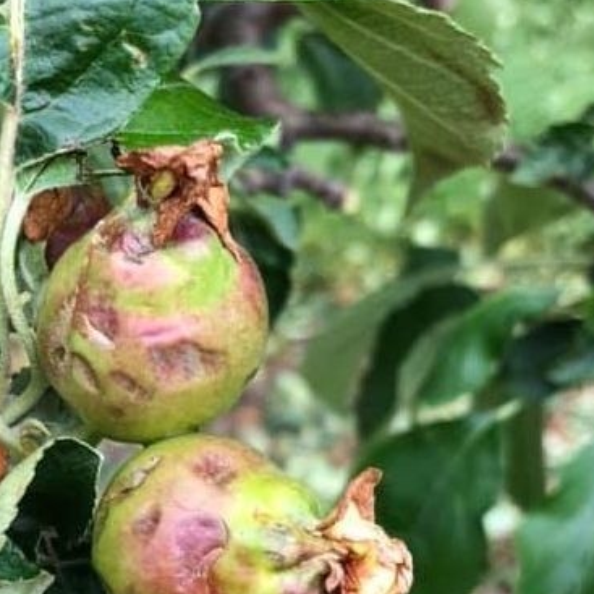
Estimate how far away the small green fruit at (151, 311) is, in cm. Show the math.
Edge pixels: (151, 147), (151, 443)
Physical size ~ 2.8 cm
Size in the image = 443 - 147 = 296 px
Focal length ~ 1180 px
Distance = focal length * physical size / size in the image = 1180 * 2.8 / 296 = 11.2 cm
